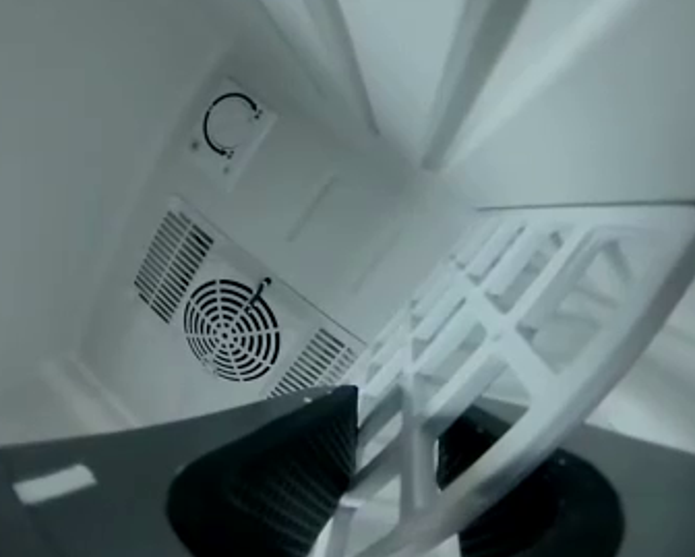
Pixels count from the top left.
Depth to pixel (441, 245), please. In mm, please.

200

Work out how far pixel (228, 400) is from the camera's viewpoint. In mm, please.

260

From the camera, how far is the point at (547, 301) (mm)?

77

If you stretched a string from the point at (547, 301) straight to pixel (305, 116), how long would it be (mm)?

187

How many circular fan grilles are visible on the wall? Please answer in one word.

One

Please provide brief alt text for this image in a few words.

Gripper holding a white slatted rack

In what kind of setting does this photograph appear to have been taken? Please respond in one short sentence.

It appears to have been taken inside a pale, box-like enclosure with vents in one wall, resembling the interior of a refrigerator.

